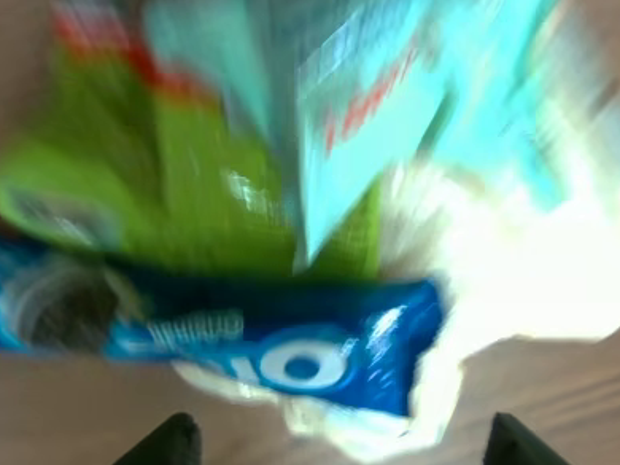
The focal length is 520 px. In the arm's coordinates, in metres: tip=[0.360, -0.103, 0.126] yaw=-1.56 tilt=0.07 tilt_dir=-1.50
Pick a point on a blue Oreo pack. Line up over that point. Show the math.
Blue Oreo pack: at (326, 343)
Where the gripper would land: (314, 243)
Gap right in the image: about 0.004 m
Gap up in the image: about -0.026 m
Image right, in the arm's axes = (cos(yaw), sin(yaw)) = (cos(-1.56), sin(-1.56)) = (0.011, -1.000)
Image up, in the arm's axes = (-sin(yaw), cos(yaw)) = (1.000, 0.011)
Move = gap right * image right + gap up * image up = 0.004 * (0.011, -1.000) + (-0.026) * (1.000, 0.011) = (-0.026, -0.004) m
New position = tip + move = (0.360, -0.103) + (-0.026, -0.004) = (0.334, -0.107) m
Distance to move = sqrt((-0.026)^2 + (-0.004)^2) = 0.026 m
Lined up to begin with (within 0.02 m)? 0.026 >= 0.02, so no
